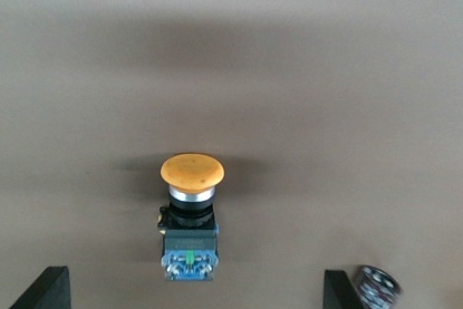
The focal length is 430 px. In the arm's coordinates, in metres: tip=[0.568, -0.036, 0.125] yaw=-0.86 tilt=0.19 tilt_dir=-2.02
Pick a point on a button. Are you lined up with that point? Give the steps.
Button: pixel (189, 213)
Where the gripper would land: (196, 177)
Gap right in the picture ≈ -0.005 m
Gap up in the picture ≈ -0.025 m
Picture right, in the arm's axes = (cos(yaw), sin(yaw)) = (cos(-0.86), sin(-0.86)) = (0.652, -0.758)
Picture up, in the arm's axes = (-sin(yaw), cos(yaw)) = (0.758, 0.652)
Move = gap right × picture right + gap up × picture up = -0.005 × (0.652, -0.758) + (-0.025) × (0.758, 0.652) = (-0.022, -0.013) m
New position = tip + move = (0.568, -0.036) + (-0.022, -0.013) = (0.546, -0.049) m
Length of the move = √((-0.022)² + (-0.013)²) = 0.026 m
Lined up (within 0.02 m)? 0.026 ≥ 0.02, so no
